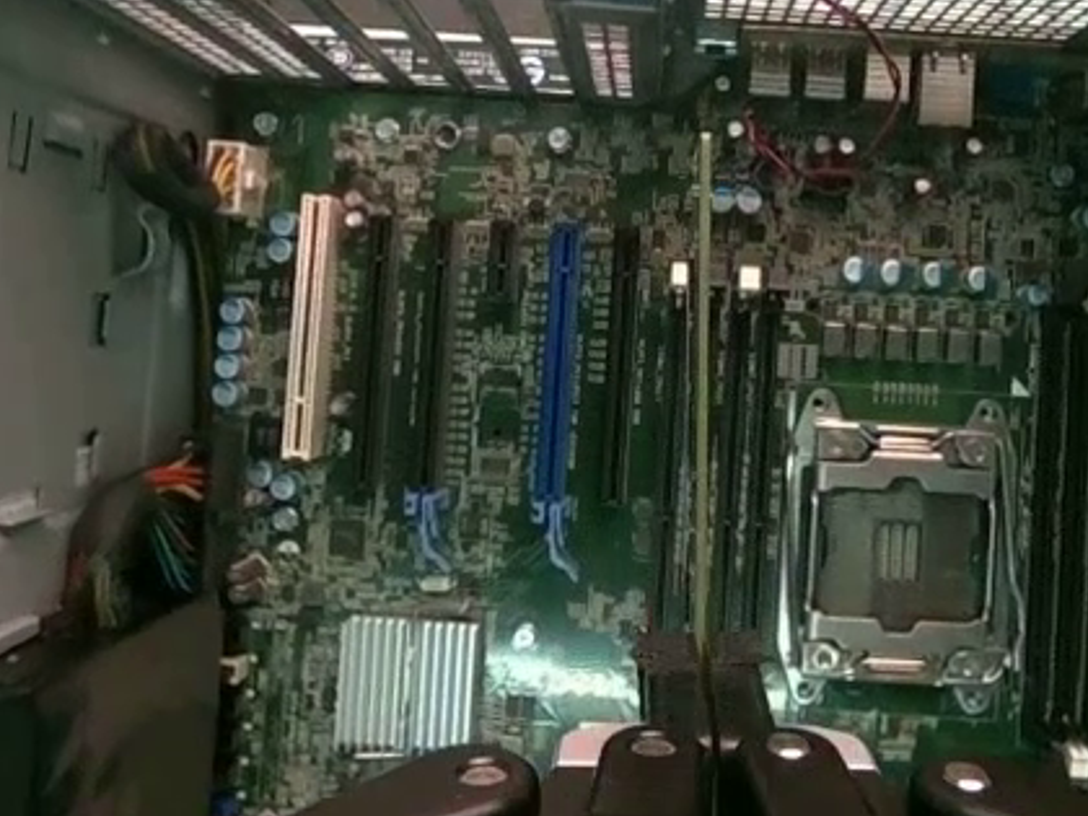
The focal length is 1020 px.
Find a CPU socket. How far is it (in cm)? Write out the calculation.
Position in the image: (897, 571)
Endpoints: (900, 426), (900, 682)
Apparent span = 682 - 426 = 256 px
True span ~ 8.3 cm
Distance from the camera = focal length * true span / apparent span = 1020 * 8.3 / 256 = 33.1 cm
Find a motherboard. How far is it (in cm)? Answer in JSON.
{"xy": [804, 374], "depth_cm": 34.2}
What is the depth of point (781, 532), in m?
0.338
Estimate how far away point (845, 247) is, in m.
0.345
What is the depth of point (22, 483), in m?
0.254
